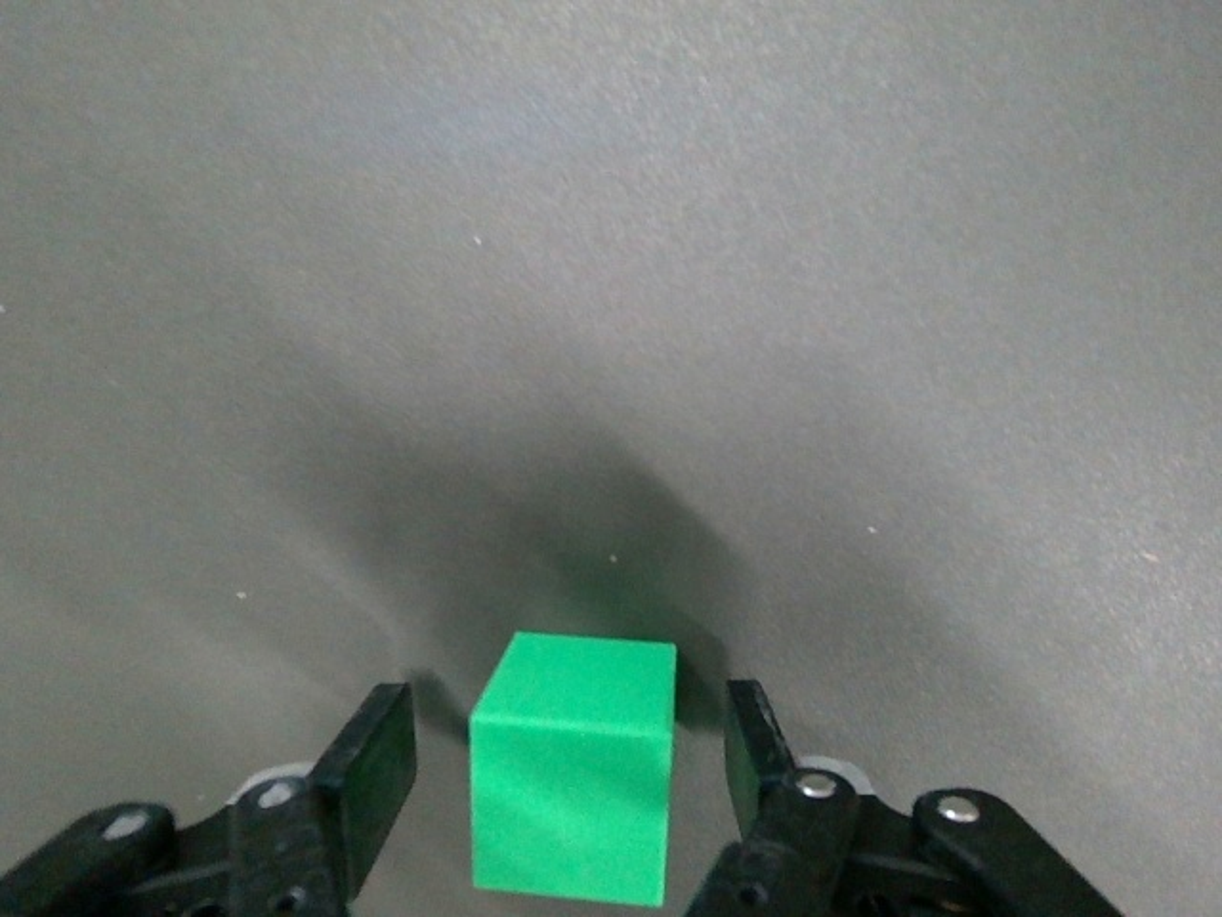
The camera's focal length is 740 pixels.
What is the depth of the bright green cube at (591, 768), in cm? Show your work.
True size ≈ 3.3 cm
Opposite edges: (472, 761), (668, 773)
Size in pixels = √((668 - 472)² + (773 - 761)²) = 196 px
Depth = focal length × true size / size in pixels = 740 × 3.3 / 196 = 12.5 cm
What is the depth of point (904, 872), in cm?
10.1
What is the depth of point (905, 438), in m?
0.142
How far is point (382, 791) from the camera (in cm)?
13.8
